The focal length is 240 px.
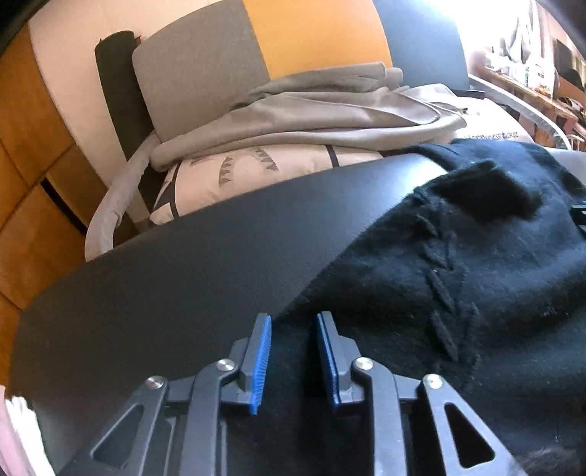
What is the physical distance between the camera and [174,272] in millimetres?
175

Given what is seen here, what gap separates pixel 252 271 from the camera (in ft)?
0.52

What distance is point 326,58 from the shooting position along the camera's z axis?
0.52 meters

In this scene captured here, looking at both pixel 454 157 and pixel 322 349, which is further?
pixel 454 157

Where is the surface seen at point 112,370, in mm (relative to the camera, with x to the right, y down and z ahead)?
(-146, 102, 123)

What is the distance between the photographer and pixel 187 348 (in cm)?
12.8

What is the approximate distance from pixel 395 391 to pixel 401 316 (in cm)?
5.2

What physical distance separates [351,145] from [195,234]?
0.35 m

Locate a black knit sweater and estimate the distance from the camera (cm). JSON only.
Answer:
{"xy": [469, 281], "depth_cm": 9.5}

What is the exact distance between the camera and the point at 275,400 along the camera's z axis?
0.319 feet

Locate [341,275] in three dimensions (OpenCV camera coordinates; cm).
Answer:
(2.7, 2.1, 12.7)

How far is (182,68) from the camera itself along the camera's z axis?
49.4 centimetres

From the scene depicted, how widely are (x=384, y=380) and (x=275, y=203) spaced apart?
163 millimetres

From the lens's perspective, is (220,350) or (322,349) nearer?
(322,349)

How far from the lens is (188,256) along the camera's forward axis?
18.2 centimetres

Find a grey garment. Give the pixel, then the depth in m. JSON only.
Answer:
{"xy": [297, 113], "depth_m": 0.444}

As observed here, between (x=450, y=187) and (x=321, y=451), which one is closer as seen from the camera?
(x=321, y=451)

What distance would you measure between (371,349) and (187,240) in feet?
0.56

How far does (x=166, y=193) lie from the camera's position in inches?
17.49
